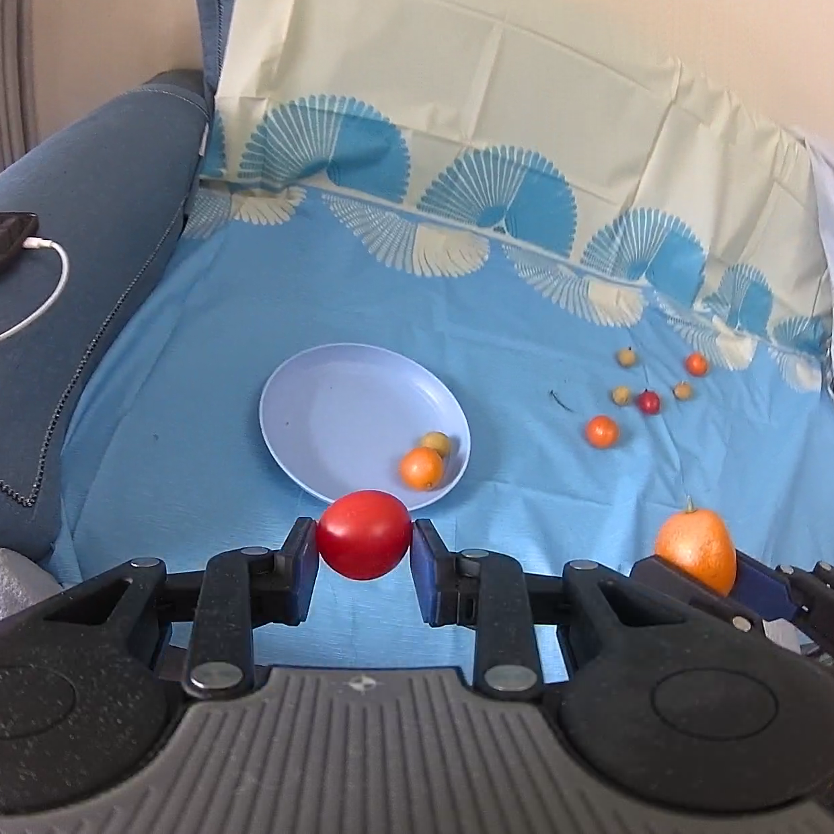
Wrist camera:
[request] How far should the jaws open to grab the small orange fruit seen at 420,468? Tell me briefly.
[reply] The small orange fruit seen at 420,468 is approximately 3.7 cm in width.
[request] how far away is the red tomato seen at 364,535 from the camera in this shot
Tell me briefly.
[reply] From the lens, the red tomato seen at 364,535 is about 13.0 cm away.
